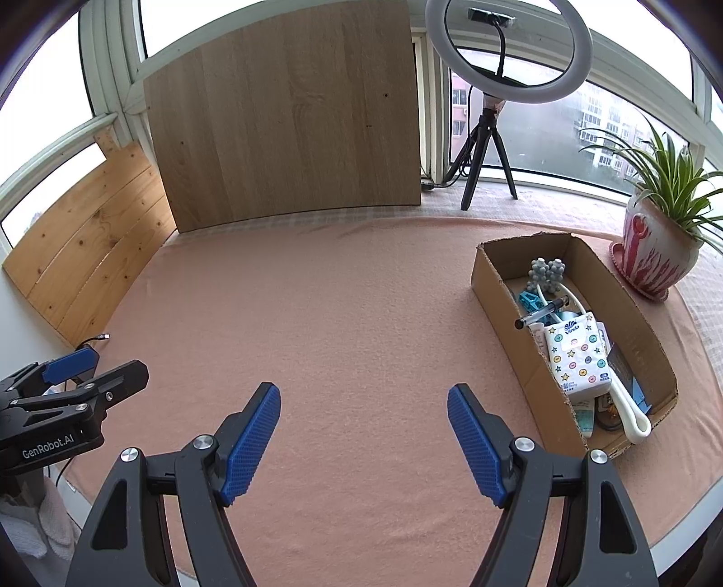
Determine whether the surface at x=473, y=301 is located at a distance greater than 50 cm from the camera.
No

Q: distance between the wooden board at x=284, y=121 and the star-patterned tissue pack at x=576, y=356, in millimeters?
539 mm

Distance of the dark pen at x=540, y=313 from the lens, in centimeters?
22.1 cm

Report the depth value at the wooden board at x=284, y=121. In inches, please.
15.6 in

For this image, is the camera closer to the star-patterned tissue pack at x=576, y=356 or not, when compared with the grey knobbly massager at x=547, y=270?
Yes

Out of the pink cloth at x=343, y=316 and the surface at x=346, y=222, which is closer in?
The pink cloth at x=343, y=316

